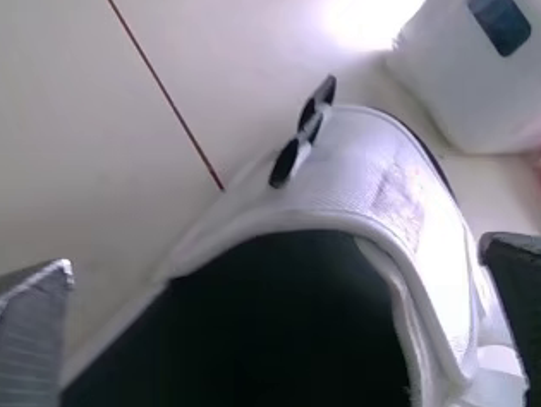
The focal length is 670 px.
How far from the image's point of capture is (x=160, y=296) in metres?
0.196

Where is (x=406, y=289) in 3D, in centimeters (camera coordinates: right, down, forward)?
(3.1, 2.0, 16.1)

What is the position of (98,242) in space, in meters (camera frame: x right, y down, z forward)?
(-0.054, 0.013, 0.208)

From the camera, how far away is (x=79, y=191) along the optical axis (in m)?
0.215

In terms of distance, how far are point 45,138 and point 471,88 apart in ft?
0.793

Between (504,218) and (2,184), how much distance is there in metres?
0.307

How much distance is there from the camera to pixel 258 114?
0.298 meters

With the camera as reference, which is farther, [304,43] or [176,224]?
[304,43]

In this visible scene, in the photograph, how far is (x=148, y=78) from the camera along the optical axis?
26.3 centimetres

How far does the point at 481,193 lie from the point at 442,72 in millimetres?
78

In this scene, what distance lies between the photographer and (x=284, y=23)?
35.5 cm

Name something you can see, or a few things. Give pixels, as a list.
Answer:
- footbed [270,404]

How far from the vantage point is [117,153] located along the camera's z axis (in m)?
0.234

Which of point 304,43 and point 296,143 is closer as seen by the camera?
point 296,143

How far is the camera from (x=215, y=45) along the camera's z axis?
0.303m

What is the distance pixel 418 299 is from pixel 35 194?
0.387ft

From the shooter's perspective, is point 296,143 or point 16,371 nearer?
point 16,371

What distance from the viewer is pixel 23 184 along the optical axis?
20.2 cm
